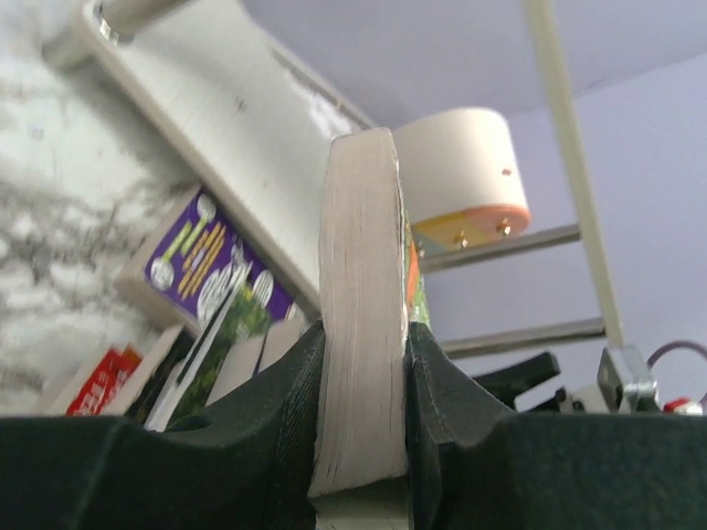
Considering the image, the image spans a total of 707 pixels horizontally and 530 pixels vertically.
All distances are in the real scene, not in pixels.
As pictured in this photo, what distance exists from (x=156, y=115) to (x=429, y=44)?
19.77 inches

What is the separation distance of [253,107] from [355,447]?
44.1 centimetres

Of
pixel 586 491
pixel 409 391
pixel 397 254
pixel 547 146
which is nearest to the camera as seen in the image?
pixel 586 491

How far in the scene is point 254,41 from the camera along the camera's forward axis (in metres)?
0.515

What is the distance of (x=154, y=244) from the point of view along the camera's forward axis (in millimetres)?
402

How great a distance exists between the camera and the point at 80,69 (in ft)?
1.321

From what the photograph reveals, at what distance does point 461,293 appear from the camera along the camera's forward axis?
0.993 m

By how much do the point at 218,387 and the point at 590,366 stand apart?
0.784 meters

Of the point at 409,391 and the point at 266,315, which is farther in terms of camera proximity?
the point at 266,315

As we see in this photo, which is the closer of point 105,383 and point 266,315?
point 105,383

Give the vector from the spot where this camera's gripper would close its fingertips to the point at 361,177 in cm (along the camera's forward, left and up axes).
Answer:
(0.5, 0.2, 4.8)

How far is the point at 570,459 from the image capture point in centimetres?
3.1

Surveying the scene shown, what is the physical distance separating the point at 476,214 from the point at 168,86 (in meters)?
0.471

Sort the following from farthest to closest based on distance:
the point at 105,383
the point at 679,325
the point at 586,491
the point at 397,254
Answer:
the point at 679,325, the point at 105,383, the point at 397,254, the point at 586,491

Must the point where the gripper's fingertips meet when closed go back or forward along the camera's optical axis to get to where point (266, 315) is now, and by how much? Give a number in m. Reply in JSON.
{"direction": "forward", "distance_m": 0.191}

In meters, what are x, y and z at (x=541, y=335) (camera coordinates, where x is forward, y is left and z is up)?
(0.532, -0.216, -0.080)

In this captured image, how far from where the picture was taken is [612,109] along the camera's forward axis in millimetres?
896

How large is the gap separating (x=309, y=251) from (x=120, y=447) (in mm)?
486

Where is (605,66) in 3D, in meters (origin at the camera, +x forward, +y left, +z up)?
(0.848, -0.466, 0.367)

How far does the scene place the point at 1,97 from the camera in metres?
0.347

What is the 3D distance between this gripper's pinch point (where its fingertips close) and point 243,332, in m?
0.180

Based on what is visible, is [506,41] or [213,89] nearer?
[213,89]

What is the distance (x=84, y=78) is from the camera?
1.329ft

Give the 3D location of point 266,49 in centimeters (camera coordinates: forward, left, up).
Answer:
(53.2, 9.4, 23.6)

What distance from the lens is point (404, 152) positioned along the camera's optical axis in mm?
760

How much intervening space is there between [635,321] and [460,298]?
334mm

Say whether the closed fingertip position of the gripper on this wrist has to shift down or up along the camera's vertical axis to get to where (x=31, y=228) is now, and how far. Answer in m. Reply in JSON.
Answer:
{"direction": "up", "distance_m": 0.046}
